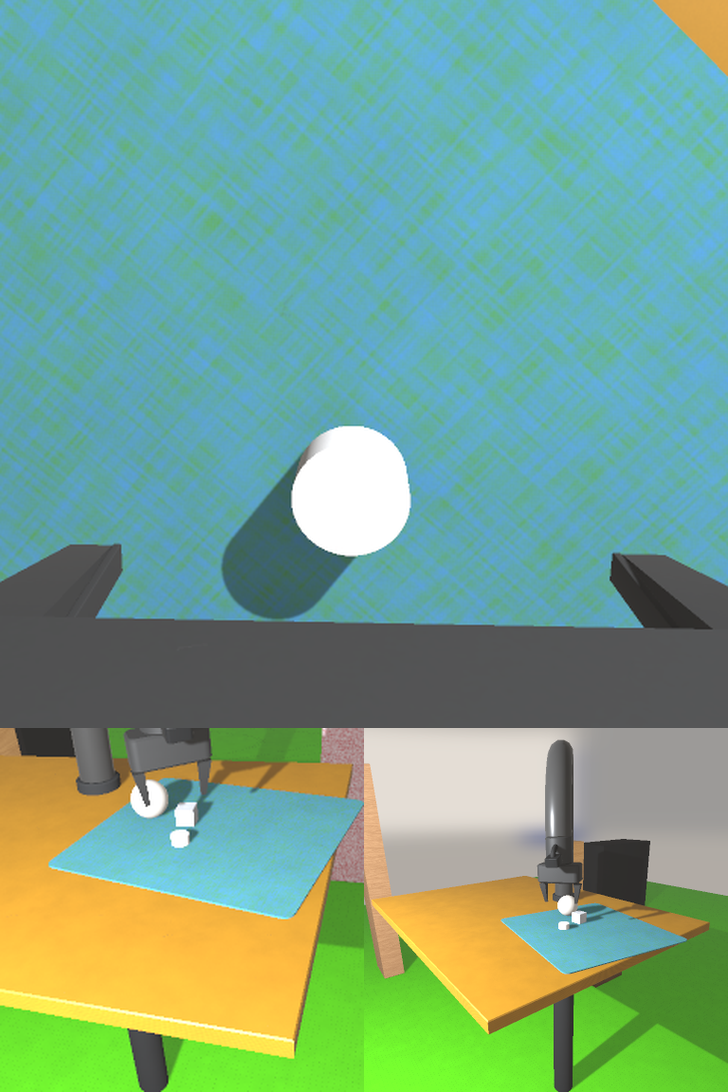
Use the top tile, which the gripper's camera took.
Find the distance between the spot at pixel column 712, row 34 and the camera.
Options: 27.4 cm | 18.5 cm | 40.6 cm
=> 18.5 cm
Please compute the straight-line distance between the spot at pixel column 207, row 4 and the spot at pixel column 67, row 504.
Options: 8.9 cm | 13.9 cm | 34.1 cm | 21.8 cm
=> 13.9 cm
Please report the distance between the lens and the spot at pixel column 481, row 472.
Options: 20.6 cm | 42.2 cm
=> 20.6 cm
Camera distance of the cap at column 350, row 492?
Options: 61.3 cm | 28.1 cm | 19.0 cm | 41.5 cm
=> 19.0 cm
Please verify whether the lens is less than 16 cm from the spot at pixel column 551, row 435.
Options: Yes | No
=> No
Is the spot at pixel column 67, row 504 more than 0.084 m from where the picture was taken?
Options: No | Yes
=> Yes
